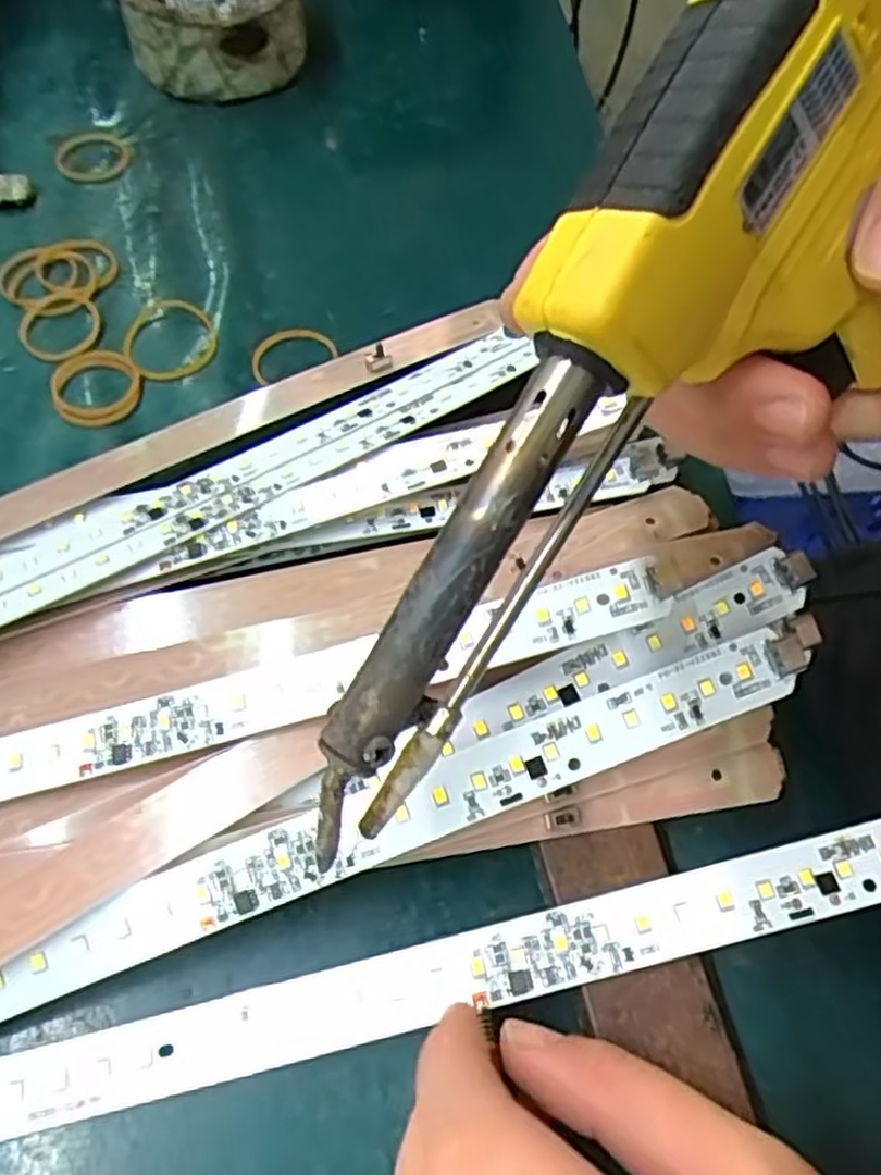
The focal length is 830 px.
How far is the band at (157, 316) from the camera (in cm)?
31.3
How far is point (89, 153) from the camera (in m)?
0.365
